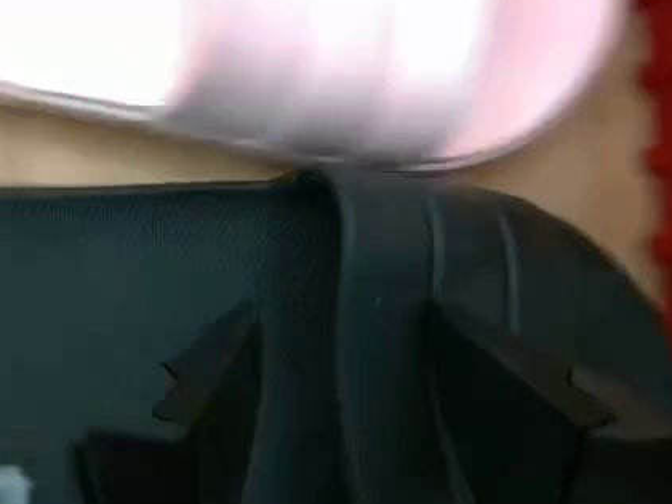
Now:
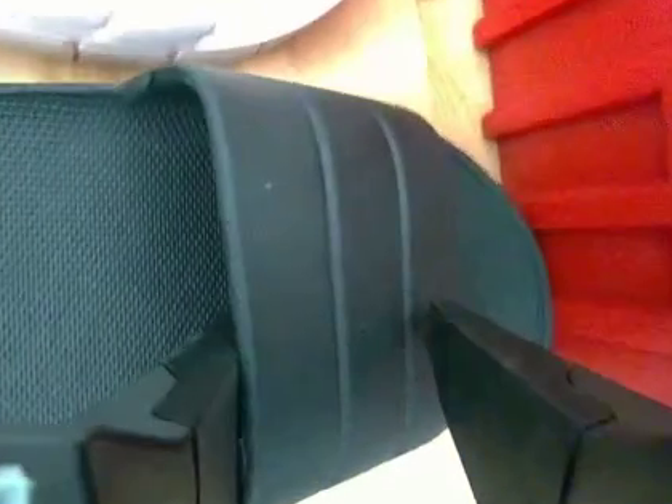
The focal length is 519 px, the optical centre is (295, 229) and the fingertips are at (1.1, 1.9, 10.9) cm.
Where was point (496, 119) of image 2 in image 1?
[665, 243]
